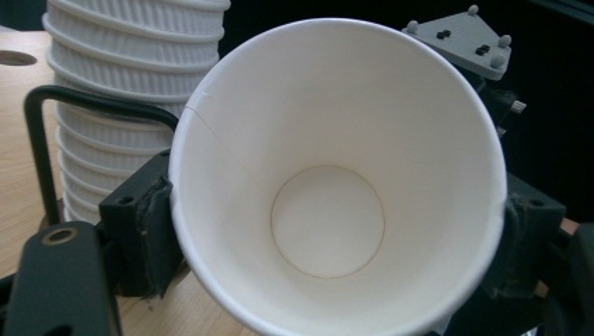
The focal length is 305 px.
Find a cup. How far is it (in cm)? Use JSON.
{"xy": [336, 184], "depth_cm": 14.3}
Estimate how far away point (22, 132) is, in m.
0.28
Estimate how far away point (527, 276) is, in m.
0.07
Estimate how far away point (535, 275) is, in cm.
6.9
